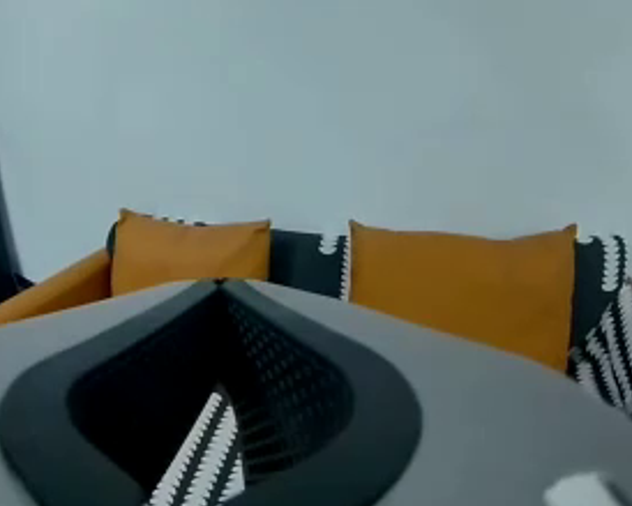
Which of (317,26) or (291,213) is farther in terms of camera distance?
(291,213)

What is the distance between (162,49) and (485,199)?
100.9cm

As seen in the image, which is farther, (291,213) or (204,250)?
(291,213)

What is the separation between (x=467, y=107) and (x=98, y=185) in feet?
4.168

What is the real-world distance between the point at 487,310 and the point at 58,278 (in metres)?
1.061

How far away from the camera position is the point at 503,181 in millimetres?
841

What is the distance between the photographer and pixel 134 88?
0.946m

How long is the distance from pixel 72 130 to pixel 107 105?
0.244 m

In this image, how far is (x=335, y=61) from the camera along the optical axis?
2.581 feet

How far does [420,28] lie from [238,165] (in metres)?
0.614

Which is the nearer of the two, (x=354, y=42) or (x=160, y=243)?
(x=354, y=42)

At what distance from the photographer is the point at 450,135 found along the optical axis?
0.817m

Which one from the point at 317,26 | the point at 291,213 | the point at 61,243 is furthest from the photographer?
the point at 61,243

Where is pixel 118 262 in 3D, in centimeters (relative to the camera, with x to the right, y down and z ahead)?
(-55.0, 5.5, 91.9)

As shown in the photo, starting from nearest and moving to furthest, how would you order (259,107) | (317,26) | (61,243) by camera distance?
(317,26) → (259,107) → (61,243)

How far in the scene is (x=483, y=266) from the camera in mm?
795

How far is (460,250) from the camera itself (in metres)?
0.816

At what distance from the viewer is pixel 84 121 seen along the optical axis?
1054 millimetres

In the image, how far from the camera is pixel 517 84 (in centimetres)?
73.0

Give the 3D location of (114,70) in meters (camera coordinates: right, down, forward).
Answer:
(-0.679, -0.590, 0.932)

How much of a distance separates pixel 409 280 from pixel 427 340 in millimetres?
762

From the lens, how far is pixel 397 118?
2.709 feet

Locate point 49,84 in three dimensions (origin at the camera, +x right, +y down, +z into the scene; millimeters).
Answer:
(-1075, -621, 1025)
